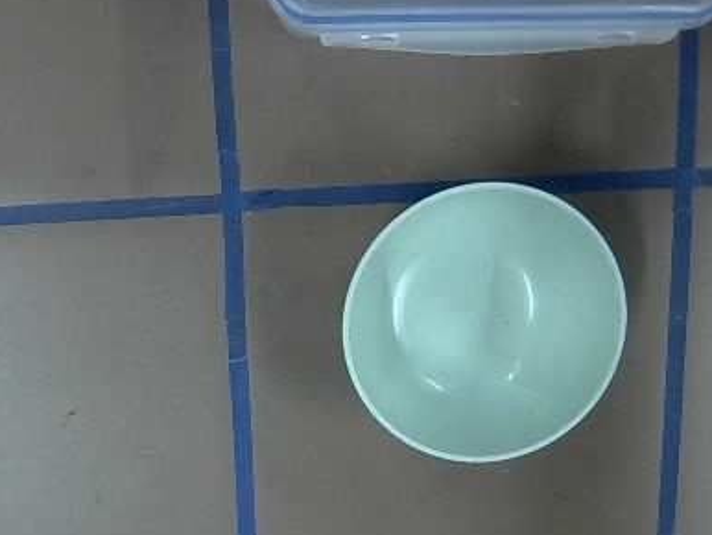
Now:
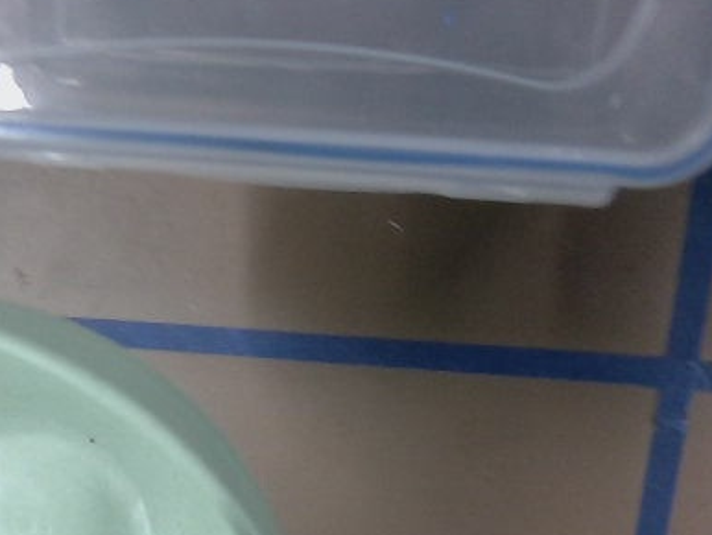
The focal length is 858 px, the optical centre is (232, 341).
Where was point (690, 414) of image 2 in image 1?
[693, 202]
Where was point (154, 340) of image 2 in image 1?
[363, 197]
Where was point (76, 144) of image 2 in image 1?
[398, 25]
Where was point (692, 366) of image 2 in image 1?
[691, 171]
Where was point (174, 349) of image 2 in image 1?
[377, 201]
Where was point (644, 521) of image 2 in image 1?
[676, 276]
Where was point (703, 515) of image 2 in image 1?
[708, 267]
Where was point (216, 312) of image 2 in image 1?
[405, 172]
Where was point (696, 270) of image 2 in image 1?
[686, 112]
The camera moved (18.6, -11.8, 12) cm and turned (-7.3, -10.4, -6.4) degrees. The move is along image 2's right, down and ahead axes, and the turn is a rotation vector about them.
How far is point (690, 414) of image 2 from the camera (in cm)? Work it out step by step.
Match in image 1: (693, 202)
Lens distortion: small
Corrected for the turn = (693, 202) rotated by (7.3, 10.4, 6.4) degrees = (958, 132)
Parallax in y = 132 - 414 = -282 px
Pixels from centre = 132 - 341 = -209 px
Depth = (focal length × move down - pixels from centre × move ahead) / parallax = (858 × (-11.8) - (-209) × 12) / (-282) = (-10124.4 - (-2508)) / (-282) = -7616.4 / (-282) = 27.0 cm
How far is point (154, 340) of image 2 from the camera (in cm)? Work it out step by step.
Match in image 1: (363, 197)
Lens distortion: small
Corrected for the turn = (363, 197) rotated by (7.3, 10.4, 6.4) degrees = (559, 98)
Parallax in x = 559 - 154 = 405 px
Pixels from centre = 559 - 232 = 327 px
Depth = (focal length × move right - pixels from centre × move ahead) / parallax = (858 × 18.6 - 327 × 12) / 405 = (15958.8 - 3924) / 405 = 12034.8 / 405 = 29.7 cm
